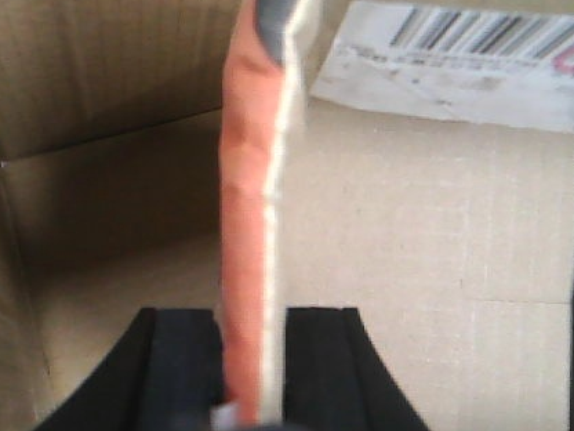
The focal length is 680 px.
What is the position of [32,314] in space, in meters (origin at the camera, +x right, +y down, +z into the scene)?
(-0.120, 0.047, 0.320)

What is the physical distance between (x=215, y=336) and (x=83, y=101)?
0.210 m

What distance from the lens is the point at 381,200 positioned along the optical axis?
23.0cm

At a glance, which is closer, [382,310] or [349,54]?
[349,54]

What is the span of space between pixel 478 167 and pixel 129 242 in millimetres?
178

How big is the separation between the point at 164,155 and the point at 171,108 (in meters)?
0.029

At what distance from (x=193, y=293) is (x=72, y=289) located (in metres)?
0.059

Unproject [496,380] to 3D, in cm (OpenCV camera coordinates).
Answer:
(7.6, 6.0, 26.6)

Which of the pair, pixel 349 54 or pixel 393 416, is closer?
pixel 393 416

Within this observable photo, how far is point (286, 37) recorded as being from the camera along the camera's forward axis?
8.6 centimetres

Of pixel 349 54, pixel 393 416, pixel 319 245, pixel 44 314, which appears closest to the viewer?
pixel 393 416

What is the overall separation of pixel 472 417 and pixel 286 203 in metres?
0.112

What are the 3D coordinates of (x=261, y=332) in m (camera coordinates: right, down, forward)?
(-0.003, 0.014, 0.085)

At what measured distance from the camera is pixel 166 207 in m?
0.346

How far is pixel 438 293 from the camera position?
0.820 ft

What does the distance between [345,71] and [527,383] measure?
163 millimetres

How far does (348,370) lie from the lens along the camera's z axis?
9.0 centimetres

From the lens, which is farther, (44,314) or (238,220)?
(44,314)

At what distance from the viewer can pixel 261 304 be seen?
0.280ft

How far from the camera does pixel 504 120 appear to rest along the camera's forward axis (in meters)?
0.209

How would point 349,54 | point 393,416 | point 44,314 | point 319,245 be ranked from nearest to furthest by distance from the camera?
point 393,416, point 349,54, point 319,245, point 44,314

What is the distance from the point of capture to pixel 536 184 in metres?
0.246

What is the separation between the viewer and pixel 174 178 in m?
0.349
